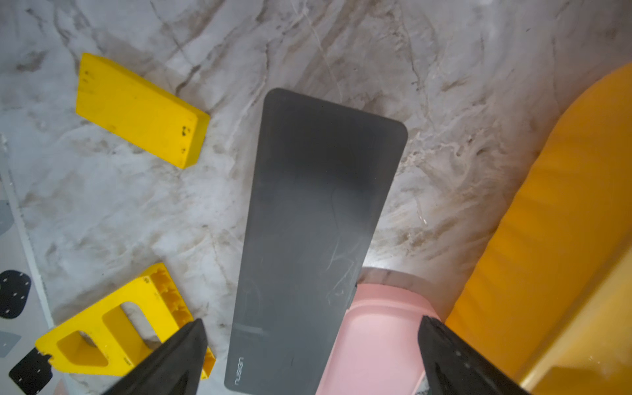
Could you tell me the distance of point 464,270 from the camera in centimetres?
15.1

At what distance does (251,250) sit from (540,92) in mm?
173

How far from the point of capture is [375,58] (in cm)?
11.5

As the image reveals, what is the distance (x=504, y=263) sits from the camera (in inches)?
4.75

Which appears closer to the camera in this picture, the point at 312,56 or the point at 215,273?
the point at 312,56

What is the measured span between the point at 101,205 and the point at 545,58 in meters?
0.270

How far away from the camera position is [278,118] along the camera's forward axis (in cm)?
10.1

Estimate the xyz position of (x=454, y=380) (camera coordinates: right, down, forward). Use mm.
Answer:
(47, 54, 73)

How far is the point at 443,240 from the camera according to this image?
0.145 metres

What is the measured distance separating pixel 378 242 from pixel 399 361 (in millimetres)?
89

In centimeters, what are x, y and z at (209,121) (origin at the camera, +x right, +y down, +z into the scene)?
(-6.0, -4.5, 12.8)

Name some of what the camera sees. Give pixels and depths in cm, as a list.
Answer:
- black pencil case (317, 222): 11.8 cm
- pink pencil case (379, 342): 15.8 cm

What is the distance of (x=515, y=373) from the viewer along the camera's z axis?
0.316ft

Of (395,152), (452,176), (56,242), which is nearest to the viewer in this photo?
(395,152)

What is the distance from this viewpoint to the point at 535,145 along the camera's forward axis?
0.407ft

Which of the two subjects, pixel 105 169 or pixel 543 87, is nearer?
pixel 543 87

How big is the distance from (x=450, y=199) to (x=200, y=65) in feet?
0.528

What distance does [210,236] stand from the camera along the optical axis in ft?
0.500
